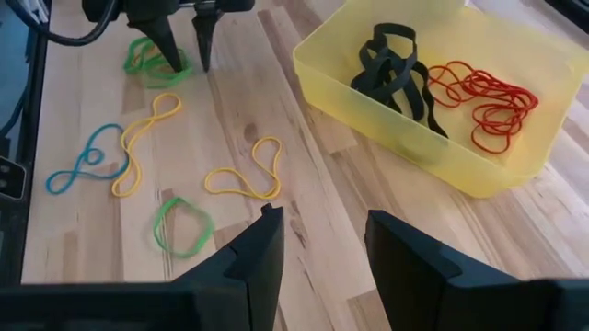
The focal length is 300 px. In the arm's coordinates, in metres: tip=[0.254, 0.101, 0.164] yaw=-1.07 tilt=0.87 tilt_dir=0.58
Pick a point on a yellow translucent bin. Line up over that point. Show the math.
Yellow translucent bin: pixel (537, 61)
Spot straight below the gripper: (331, 285)
Offset right in the image ≈ 0.255 m
Offset up in the image ≈ 0.242 m
Image right, in the arm's axes = (cos(yaw), sin(yaw)) = (cos(-1.07), sin(-1.07)) = (0.480, -0.877)
Image up, in the arm's axes = (-sin(yaw), cos(yaw)) = (0.877, 0.480)
Move = offset right * image right + offset up * image up = 0.255 * (0.480, -0.877) + 0.242 * (0.877, 0.480) = (0.335, -0.107) m
New position = tip + move = (0.254, 0.101) + (0.335, -0.107) = (0.589, -0.006) m
Length of the move = sqrt(0.335^2 + (-0.107)^2) = 0.352 m
Lined up to begin with (within 0.02 m)? 0.352 >= 0.02, so no
